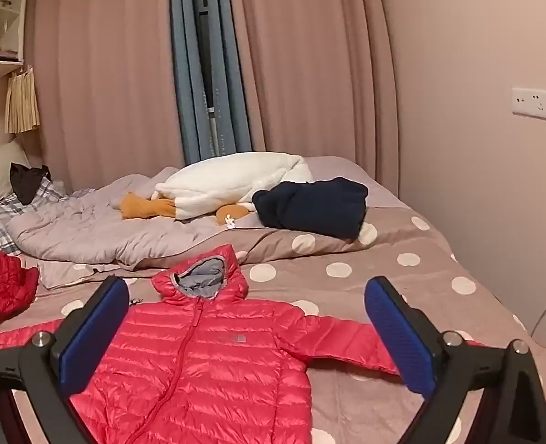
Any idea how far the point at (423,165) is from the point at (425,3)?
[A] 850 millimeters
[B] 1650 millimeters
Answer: [A] 850 millimeters
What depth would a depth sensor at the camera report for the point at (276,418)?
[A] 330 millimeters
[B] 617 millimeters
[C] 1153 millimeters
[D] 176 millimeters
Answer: [A] 330 millimeters
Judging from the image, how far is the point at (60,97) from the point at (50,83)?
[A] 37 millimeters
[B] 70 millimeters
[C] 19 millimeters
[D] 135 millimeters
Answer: [D] 135 millimeters
